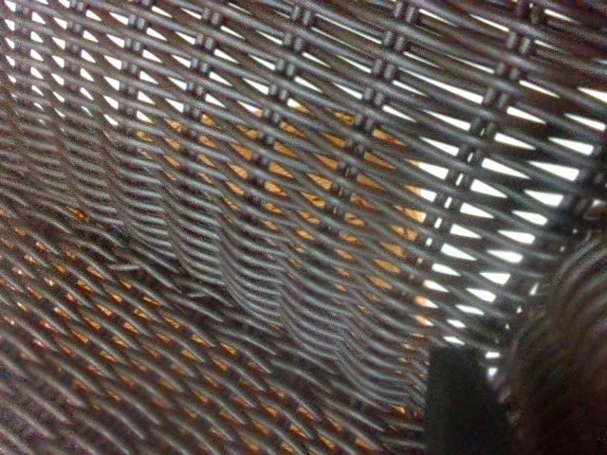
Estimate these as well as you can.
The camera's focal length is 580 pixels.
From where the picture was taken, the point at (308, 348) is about 18 cm away.
